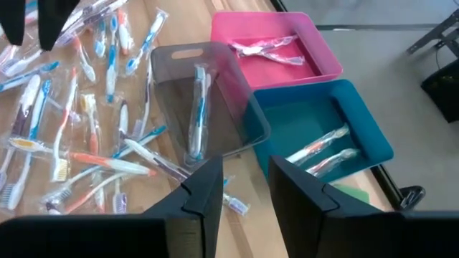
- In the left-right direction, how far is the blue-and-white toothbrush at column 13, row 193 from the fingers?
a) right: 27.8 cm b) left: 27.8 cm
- b)
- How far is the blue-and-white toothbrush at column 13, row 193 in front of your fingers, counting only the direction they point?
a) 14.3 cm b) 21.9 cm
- a)
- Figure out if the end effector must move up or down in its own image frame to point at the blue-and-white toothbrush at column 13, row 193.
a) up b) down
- b)
